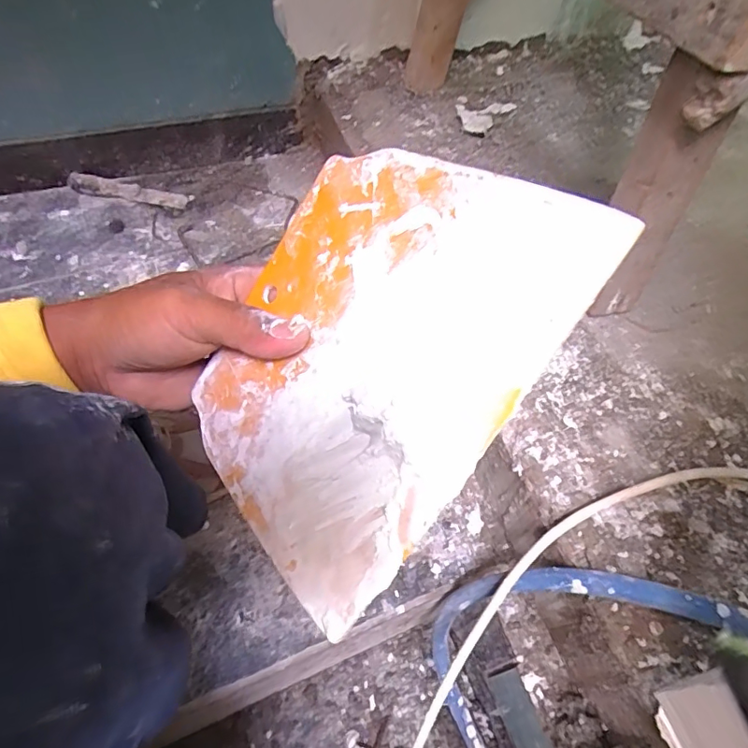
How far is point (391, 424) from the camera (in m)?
0.239
